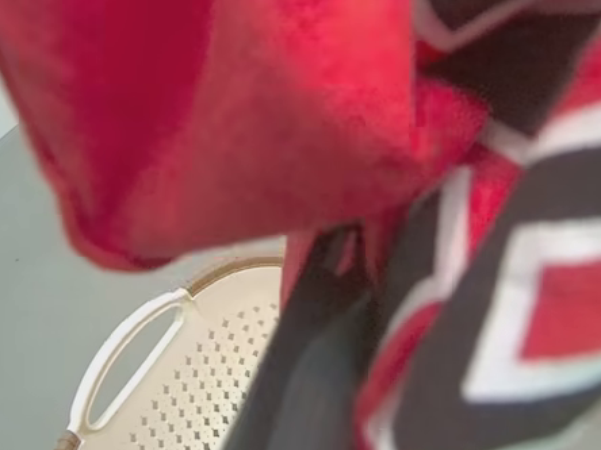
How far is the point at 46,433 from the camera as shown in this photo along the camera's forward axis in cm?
62.7

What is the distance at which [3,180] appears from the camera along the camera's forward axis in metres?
0.894

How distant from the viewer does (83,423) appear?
17.44 inches

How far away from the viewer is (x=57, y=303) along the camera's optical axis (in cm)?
73.3

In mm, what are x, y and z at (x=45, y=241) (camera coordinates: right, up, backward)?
(-291, -16, -800)

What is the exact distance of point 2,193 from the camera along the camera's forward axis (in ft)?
2.885

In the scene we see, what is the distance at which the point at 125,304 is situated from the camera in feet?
2.330

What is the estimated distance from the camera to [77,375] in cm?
66.3

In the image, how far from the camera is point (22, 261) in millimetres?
787

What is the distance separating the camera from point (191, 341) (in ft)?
1.694
